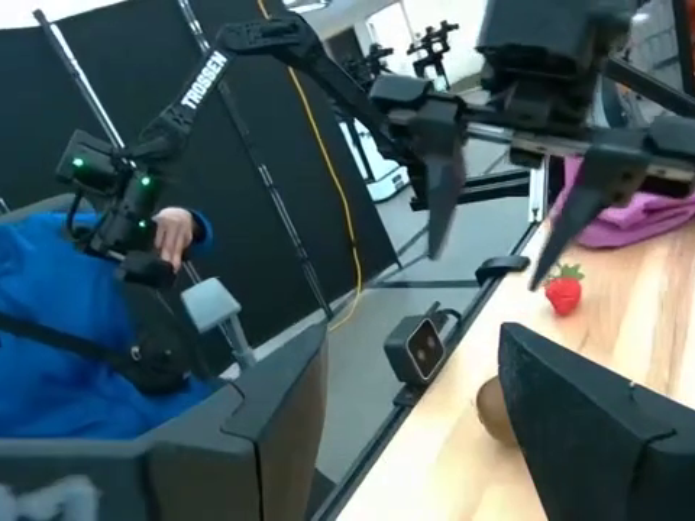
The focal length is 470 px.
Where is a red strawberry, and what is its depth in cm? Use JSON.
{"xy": [562, 287], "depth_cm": 42.9}
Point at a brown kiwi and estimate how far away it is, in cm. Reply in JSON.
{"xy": [491, 405], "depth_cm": 31.4}
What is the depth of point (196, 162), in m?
2.247
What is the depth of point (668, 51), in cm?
223.8
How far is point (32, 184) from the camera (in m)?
1.833
